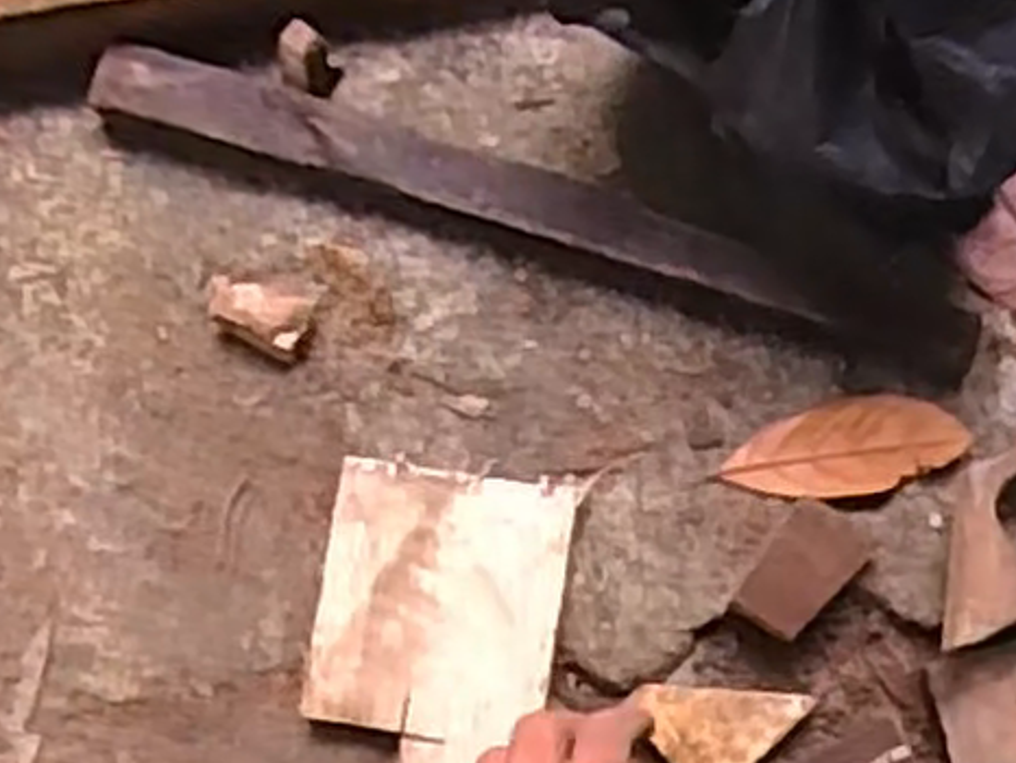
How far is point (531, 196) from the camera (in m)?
0.664
